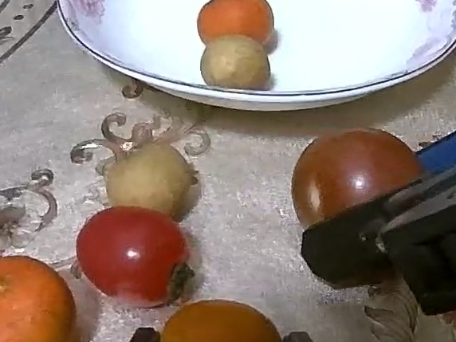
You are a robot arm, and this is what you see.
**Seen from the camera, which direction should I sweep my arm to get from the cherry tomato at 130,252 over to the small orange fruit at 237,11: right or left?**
right

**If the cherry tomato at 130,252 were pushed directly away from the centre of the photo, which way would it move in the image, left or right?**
left

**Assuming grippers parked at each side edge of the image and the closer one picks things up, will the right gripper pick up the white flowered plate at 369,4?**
yes

